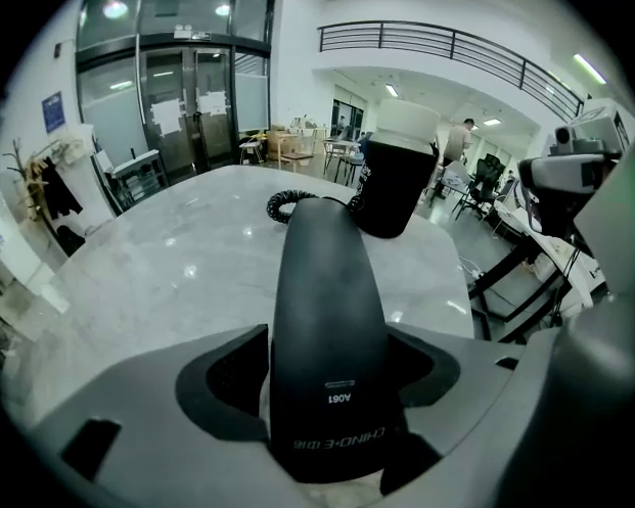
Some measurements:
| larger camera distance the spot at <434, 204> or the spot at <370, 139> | spot at <434, 204> |
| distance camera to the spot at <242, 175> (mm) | 352 |
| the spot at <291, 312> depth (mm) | 82 |
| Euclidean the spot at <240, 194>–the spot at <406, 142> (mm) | 279 |
